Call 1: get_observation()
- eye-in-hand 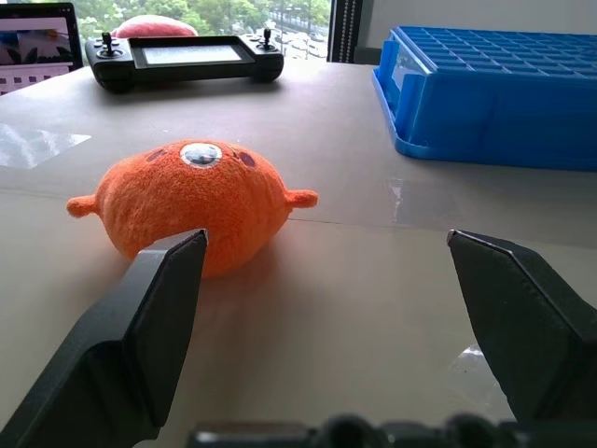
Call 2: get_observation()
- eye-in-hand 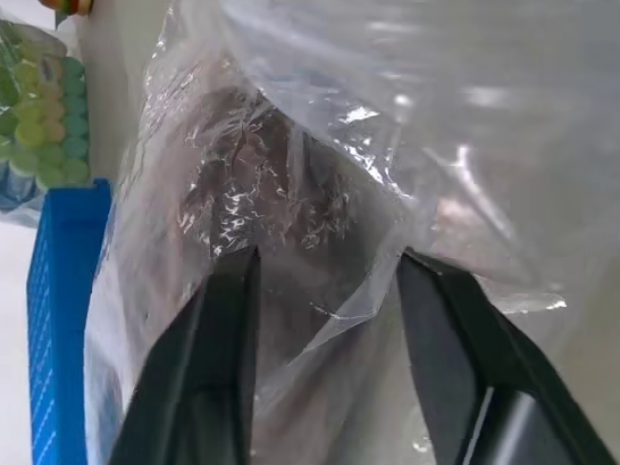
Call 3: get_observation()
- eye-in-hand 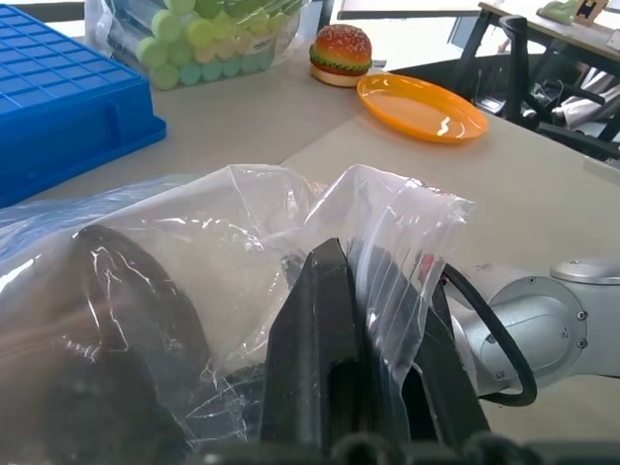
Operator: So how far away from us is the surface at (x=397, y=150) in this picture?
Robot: 468 mm.
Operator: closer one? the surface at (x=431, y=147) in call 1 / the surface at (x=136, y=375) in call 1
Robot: The surface at (x=136, y=375) in call 1.
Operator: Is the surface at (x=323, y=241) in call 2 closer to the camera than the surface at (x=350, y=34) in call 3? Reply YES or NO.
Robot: YES.
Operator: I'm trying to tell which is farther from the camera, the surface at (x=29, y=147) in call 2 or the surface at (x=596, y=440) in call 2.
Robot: The surface at (x=29, y=147) in call 2.
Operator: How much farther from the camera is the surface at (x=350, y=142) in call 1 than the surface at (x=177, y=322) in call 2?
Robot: 247 mm.
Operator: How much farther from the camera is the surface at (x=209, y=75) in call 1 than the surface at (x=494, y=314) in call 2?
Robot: 328 mm.
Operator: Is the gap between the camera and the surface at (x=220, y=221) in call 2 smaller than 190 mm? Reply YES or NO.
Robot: YES.
